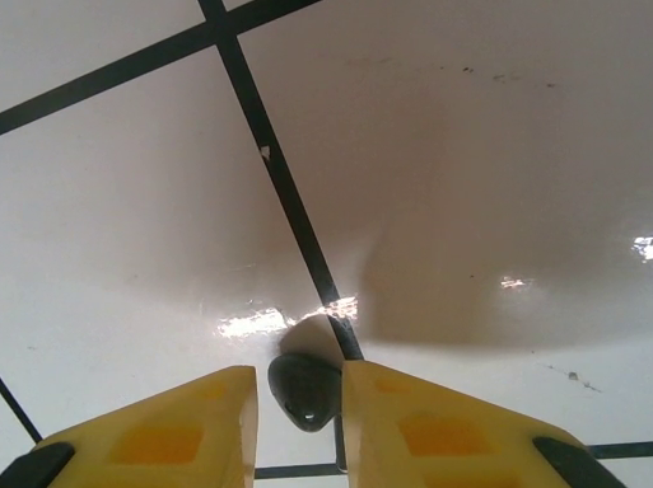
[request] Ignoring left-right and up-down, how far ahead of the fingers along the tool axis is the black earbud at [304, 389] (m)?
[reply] 0.006 metres
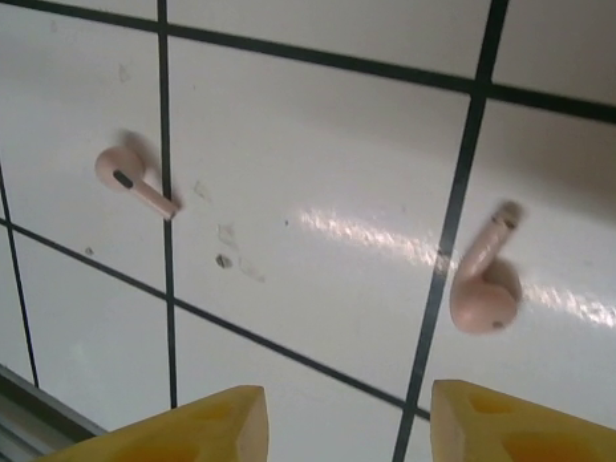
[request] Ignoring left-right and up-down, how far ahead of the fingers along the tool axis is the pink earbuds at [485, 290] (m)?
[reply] 0.044 metres
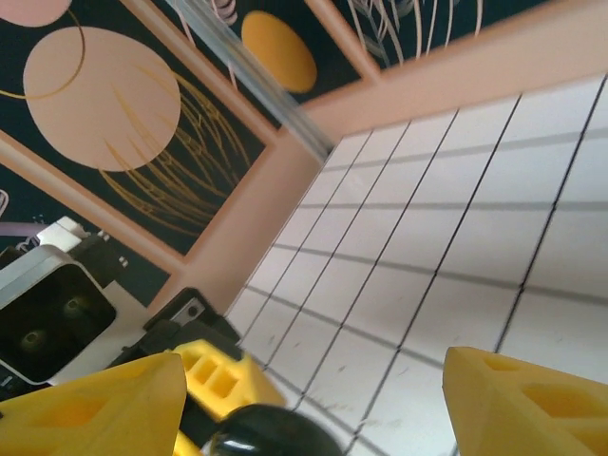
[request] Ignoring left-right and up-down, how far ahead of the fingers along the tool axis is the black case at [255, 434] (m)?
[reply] 0.007 metres
